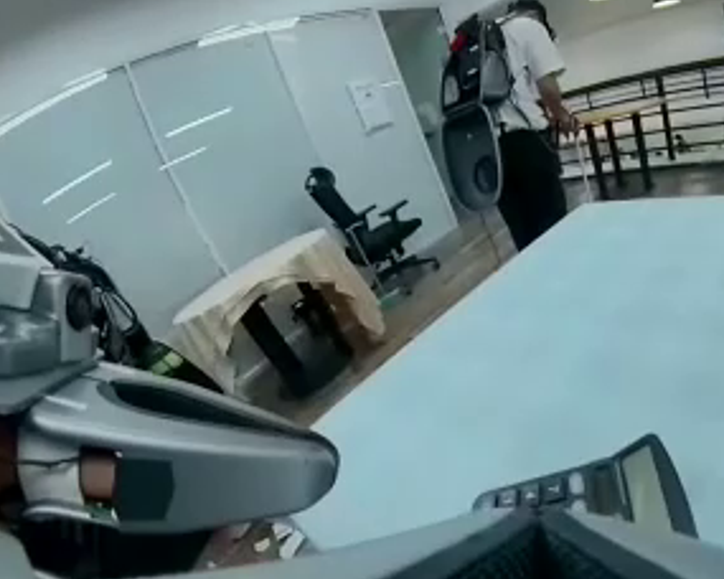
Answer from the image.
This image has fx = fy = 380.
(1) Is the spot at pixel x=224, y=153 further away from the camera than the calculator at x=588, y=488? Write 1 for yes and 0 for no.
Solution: 1
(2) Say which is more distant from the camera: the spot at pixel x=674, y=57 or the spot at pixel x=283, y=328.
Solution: the spot at pixel x=674, y=57
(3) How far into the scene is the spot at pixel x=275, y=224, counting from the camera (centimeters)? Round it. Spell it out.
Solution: three hundred fifteen centimetres
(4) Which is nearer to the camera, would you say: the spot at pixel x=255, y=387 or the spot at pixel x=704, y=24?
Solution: the spot at pixel x=255, y=387
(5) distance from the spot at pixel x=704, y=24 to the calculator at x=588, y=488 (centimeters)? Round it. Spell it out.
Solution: seven hundred thirty-three centimetres
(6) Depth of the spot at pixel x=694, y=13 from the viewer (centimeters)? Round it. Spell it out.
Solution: three hundred seventy-two centimetres
